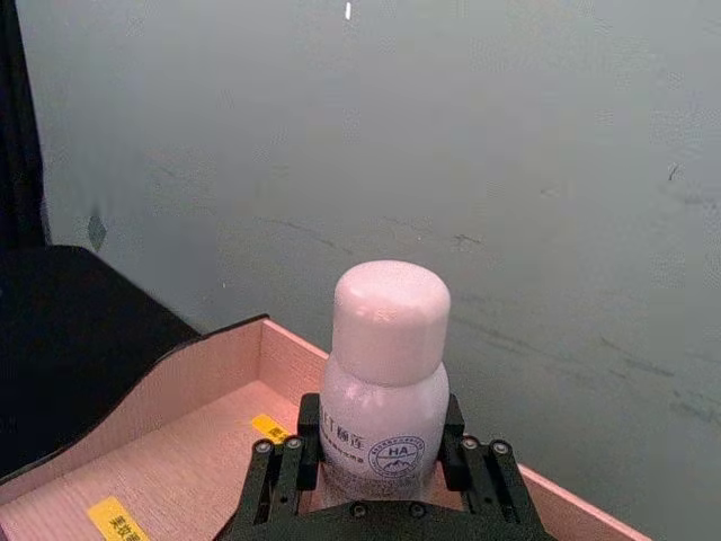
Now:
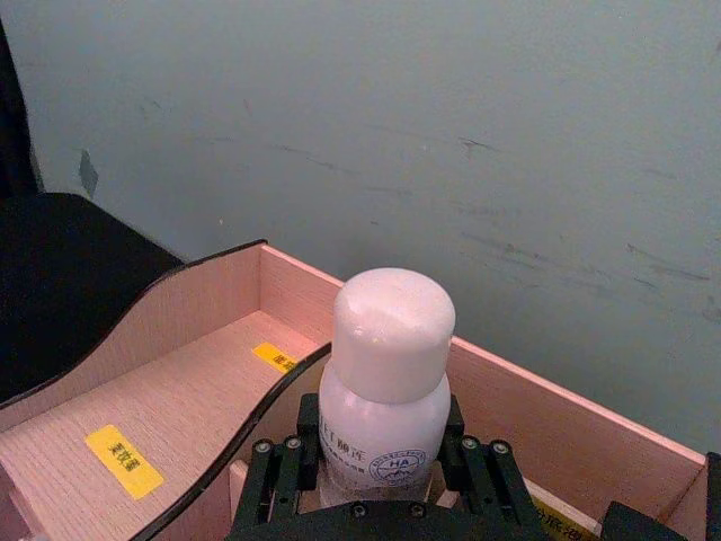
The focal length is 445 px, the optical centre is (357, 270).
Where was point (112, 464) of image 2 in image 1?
[112, 538]
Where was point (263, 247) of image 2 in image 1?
[265, 322]
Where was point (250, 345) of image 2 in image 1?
[249, 417]
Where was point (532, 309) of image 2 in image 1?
[516, 391]
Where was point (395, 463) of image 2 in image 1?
moved
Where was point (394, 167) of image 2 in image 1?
[391, 251]
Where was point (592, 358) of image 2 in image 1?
[571, 442]
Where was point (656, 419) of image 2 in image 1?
[633, 505]
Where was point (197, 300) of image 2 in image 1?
[201, 372]
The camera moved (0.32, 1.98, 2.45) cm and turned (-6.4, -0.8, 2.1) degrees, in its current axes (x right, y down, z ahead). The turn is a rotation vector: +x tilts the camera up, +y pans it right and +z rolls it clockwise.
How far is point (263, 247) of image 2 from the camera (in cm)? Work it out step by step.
Match in image 1: (265, 322)
Lens distortion: small
Without the rotation = (265, 322) rotated by (6.4, 0.8, -2.1) degrees = (273, 275)
Shift in y = 275 − 247 = 28 px
Pixels from centre = 275 − 270 = 5 px
Depth = (focal length × move down − pixels from centre × move ahead) ÷ shift = (445 × 1.98 − 5 × 2.45) ÷ 28 = (881.1 − 12.25) ÷ 28 = 868.85 ÷ 28 = 31.0 cm
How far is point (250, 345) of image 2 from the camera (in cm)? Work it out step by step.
Match in image 1: (249, 417)
Lens distortion: small
Without the rotation = (249, 417) rotated by (6.4, 0.8, -2.1) degrees = (263, 367)
Shift in y = 367 − 345 = 22 px
Pixels from centre = 367 − 270 = 97 px
Depth = (focal length × move down − pixels from centre × move ahead) ÷ shift = (445 × 1.98 − 97 × 2.45) ÷ 22 = (881.1 − 237.65) ÷ 22 = 643.45 ÷ 22 = 29.2 cm
